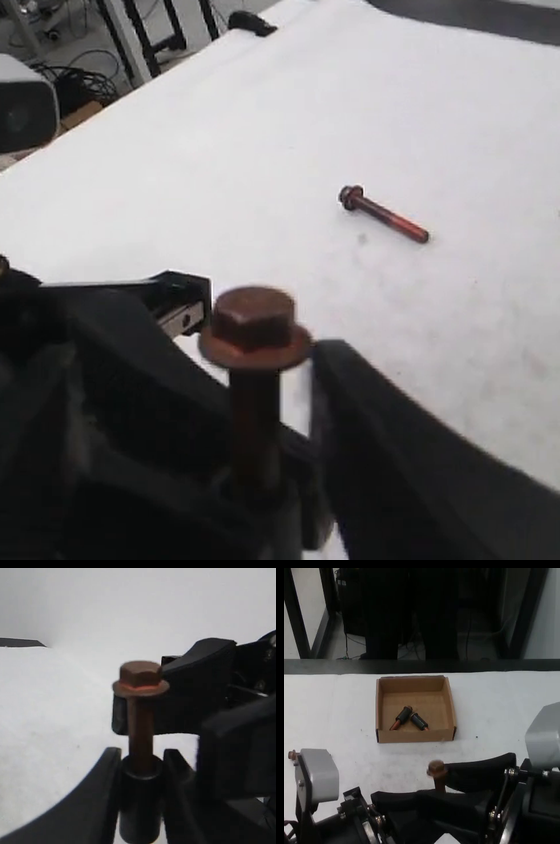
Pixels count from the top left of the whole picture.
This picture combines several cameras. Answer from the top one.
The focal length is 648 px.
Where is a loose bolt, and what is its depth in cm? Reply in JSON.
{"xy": [383, 215], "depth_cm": 47.1}
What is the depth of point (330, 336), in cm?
41.5
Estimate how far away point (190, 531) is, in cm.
11.7
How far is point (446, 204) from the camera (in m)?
0.475
